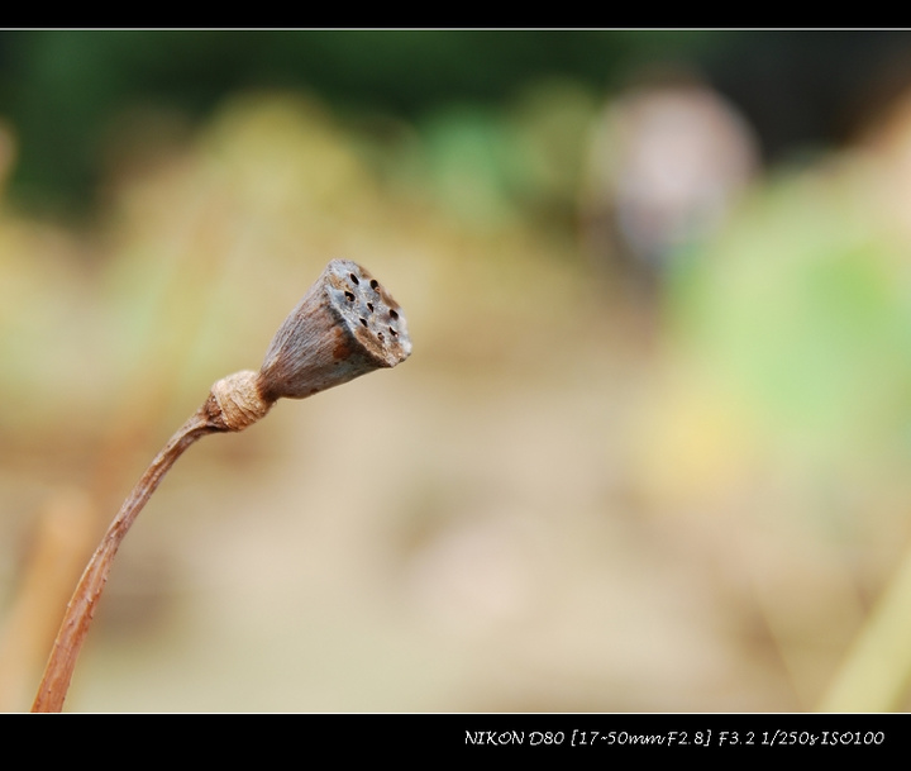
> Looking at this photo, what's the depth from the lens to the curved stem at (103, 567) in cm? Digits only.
49.2
